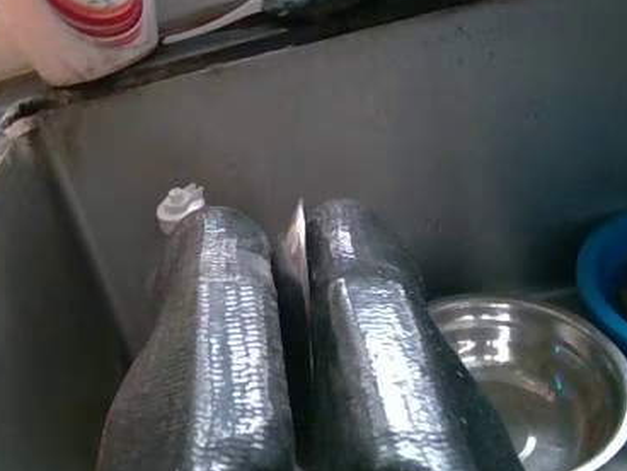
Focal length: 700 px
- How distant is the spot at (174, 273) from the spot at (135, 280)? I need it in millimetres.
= 388
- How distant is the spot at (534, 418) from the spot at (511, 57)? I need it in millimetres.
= 205
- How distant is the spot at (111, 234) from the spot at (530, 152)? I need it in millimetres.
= 270
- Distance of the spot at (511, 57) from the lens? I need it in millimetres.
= 411
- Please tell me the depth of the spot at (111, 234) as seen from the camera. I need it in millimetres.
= 431
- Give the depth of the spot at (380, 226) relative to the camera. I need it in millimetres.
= 92
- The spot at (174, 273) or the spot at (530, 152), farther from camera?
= spot at (530, 152)
